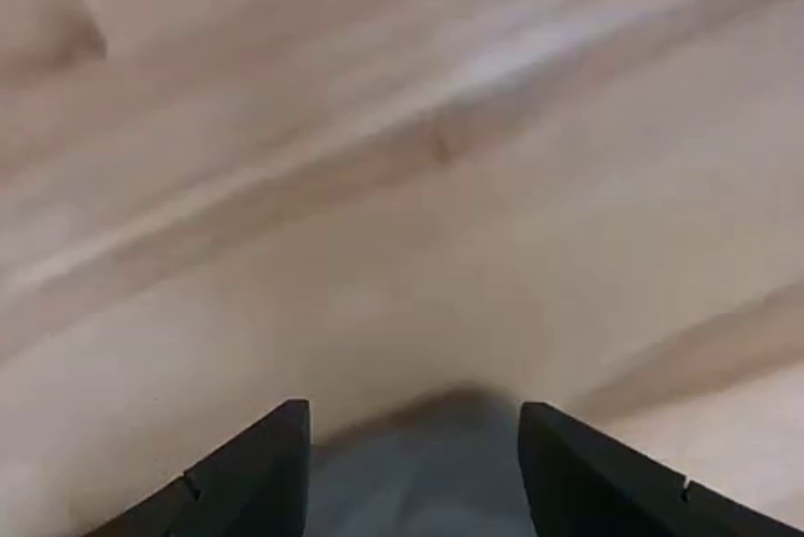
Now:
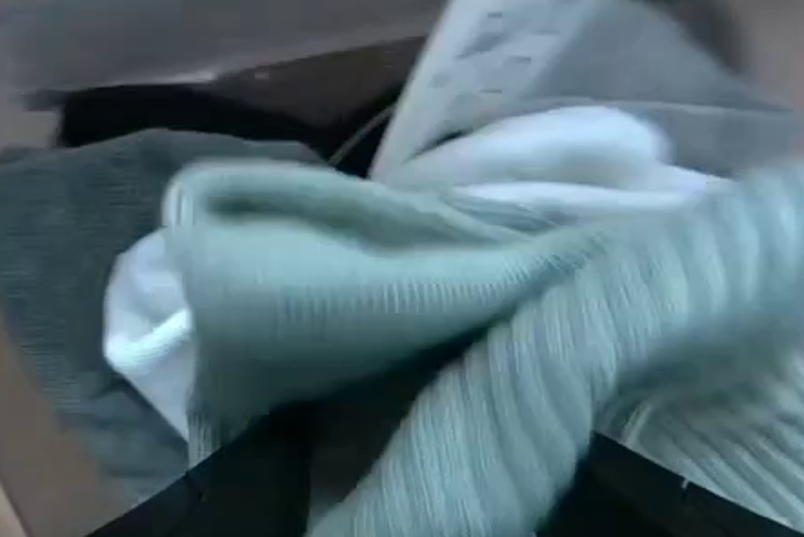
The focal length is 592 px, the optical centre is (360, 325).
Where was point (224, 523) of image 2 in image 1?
on the gripper
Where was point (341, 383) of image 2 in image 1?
out of view
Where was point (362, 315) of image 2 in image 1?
out of view
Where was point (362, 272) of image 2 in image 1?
out of view
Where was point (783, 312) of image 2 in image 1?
out of view
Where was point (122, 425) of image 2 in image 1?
out of view
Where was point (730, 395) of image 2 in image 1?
out of view
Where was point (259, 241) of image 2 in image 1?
out of view
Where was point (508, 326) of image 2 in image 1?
out of view
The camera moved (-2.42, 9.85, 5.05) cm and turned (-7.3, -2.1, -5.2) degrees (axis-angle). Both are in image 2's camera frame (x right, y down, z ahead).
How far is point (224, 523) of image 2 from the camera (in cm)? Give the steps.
In image 1: it moves with the camera, so can't triangulate
Estimated depth ≈ 6.1 cm
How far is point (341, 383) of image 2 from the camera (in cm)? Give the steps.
In image 1: out of view, so can't triangulate
Estimated depth ≈ 9.6 cm
